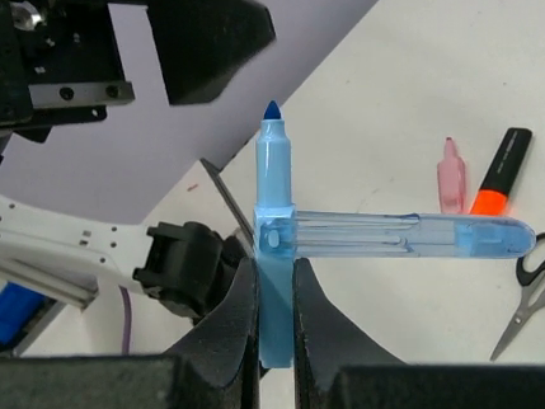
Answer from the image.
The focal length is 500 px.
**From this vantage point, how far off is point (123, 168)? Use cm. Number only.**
76.8

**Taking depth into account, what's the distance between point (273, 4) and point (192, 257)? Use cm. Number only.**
40.9

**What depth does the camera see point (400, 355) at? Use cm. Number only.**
45.2

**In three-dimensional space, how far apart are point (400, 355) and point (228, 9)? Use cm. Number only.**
36.7

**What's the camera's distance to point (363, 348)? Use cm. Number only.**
8.2

